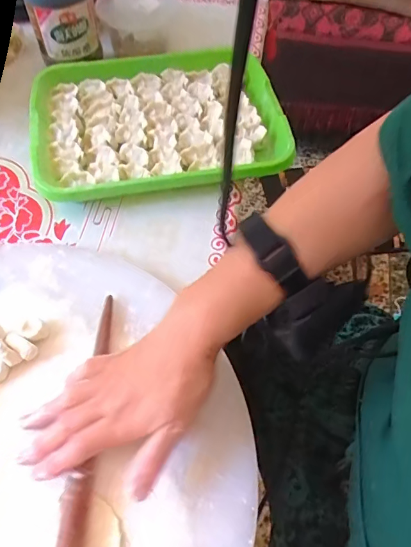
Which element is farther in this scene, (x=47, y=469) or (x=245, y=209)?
(x=245, y=209)

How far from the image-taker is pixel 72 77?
0.624 meters

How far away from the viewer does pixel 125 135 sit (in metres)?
0.565

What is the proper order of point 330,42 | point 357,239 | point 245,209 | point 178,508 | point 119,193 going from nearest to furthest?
point 357,239 < point 178,508 < point 119,193 < point 330,42 < point 245,209

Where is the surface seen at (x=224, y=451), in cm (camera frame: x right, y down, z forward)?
(1.6, 15.1, 37.2)

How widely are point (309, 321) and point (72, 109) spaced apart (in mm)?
441

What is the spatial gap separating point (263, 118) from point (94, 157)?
0.759 ft

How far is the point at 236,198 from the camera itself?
53.6 cm

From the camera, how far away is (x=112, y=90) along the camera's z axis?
0.609 metres

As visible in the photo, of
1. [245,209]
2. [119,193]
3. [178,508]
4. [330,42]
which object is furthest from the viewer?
[245,209]

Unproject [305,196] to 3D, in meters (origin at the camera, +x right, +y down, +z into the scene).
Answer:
(0.071, -0.055, 0.312)

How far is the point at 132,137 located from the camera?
21.93 inches

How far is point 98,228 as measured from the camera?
0.505 meters

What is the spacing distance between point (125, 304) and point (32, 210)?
18.2 centimetres

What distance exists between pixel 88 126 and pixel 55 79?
107 mm

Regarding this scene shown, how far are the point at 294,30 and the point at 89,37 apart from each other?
72.7 cm

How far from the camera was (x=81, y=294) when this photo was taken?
446 millimetres

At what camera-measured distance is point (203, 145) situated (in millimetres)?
549

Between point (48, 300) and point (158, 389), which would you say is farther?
point (48, 300)

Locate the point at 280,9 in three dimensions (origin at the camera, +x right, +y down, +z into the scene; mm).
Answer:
(190, -668, 1110)

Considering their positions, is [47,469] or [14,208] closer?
[47,469]

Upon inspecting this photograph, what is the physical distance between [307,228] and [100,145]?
33.2 centimetres

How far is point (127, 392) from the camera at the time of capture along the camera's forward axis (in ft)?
1.121
